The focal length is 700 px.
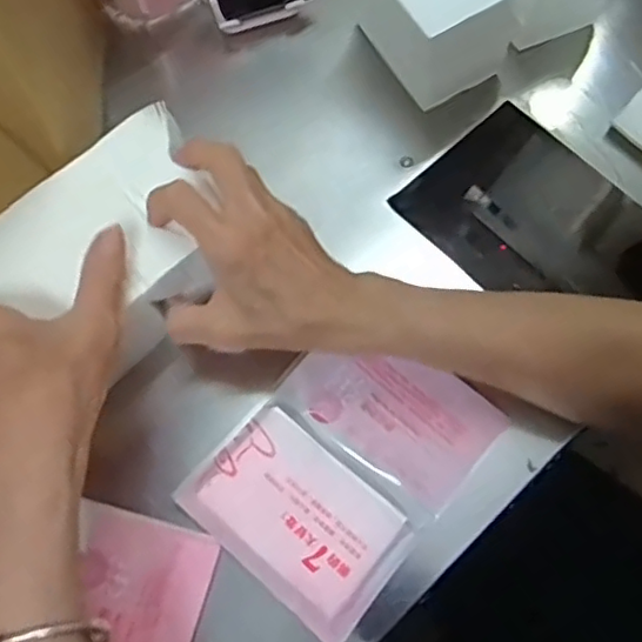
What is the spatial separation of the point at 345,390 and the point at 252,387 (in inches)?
2.24

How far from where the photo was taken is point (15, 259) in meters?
0.402

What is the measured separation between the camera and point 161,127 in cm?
43.3

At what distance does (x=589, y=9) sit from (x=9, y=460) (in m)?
0.477

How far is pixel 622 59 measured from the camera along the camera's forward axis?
49.9cm

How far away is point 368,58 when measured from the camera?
1.705ft

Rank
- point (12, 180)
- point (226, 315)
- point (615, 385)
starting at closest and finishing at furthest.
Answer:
point (615, 385) < point (226, 315) < point (12, 180)

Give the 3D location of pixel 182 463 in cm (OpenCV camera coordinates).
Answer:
(-8.0, 8.3, 41.9)

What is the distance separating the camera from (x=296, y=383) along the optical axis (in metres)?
0.434

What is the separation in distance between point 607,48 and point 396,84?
0.522 feet

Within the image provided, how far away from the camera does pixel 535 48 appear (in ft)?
1.678

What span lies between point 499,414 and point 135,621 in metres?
0.232

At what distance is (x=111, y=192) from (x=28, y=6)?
0.171m

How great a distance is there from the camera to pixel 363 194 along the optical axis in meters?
0.487

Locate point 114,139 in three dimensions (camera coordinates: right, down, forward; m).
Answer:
(-0.126, -0.111, 0.428)

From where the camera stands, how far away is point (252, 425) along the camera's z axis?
0.413m

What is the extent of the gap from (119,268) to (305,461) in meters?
0.148

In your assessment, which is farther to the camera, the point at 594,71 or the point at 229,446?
the point at 594,71

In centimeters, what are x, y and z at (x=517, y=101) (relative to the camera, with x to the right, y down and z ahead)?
(14.4, -16.1, 49.6)

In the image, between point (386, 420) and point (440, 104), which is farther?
point (440, 104)

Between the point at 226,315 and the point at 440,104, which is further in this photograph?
the point at 440,104

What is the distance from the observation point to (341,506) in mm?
392

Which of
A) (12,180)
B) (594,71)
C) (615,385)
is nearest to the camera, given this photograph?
(615,385)
